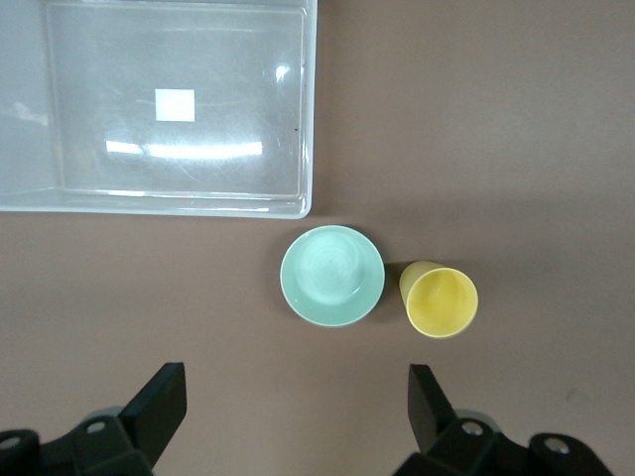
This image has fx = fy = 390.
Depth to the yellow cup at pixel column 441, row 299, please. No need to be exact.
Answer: Close to 466 millimetres.
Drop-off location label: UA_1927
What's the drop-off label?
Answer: UA_1927
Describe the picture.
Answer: A mint-green bowl and a yellow cup sit on a brownish surface near a clear plastic box, with two black gripper fingers at the bottom.
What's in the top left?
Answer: A clear plastic box
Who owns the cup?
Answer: Can't tell from the photo
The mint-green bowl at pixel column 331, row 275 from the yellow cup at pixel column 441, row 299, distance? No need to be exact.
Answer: It comes to 136 millimetres.
